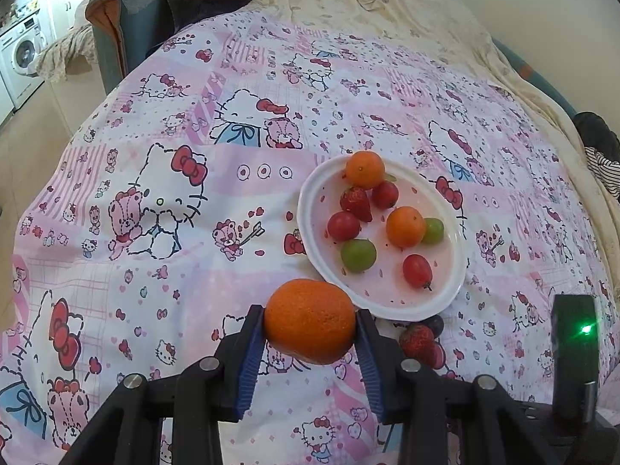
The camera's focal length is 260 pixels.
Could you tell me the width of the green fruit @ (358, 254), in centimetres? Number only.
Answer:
3.4
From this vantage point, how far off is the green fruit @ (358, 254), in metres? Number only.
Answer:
0.239
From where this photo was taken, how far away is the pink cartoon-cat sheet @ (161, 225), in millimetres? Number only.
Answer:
220
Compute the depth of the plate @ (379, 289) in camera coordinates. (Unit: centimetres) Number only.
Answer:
24.9
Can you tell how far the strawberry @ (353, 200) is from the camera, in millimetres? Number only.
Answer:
265
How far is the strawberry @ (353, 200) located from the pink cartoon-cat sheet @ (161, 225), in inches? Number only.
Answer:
7.6
